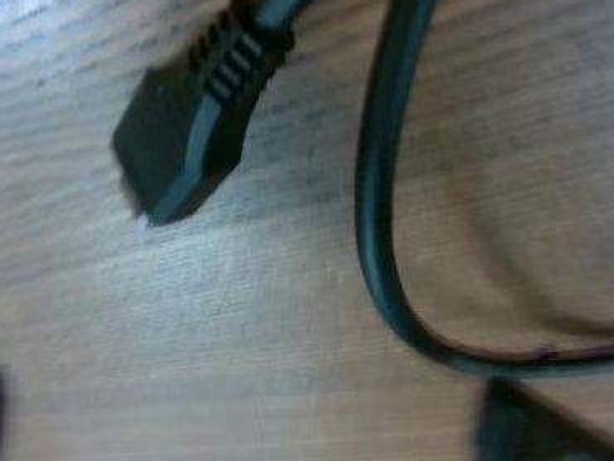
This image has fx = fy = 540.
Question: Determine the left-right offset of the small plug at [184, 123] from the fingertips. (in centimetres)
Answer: Left: 1.0cm.

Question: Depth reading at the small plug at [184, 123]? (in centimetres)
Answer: 8.3cm.

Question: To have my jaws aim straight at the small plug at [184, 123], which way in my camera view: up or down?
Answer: Up.

